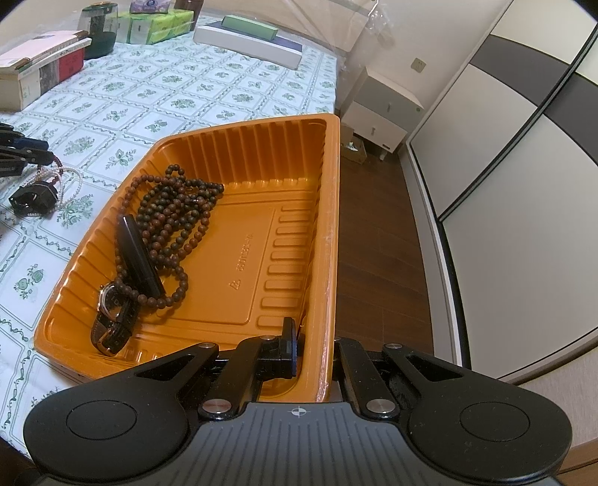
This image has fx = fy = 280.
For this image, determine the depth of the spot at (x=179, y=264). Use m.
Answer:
Approximately 0.224 metres
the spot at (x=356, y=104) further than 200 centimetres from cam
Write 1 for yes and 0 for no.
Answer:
0
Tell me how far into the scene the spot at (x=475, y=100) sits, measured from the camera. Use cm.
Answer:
Approximately 116.0 centimetres
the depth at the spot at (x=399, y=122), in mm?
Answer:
Approximately 1489 millimetres
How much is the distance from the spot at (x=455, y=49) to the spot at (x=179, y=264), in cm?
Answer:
Approximately 207.5 centimetres
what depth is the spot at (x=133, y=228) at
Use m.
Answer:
Approximately 0.199 metres
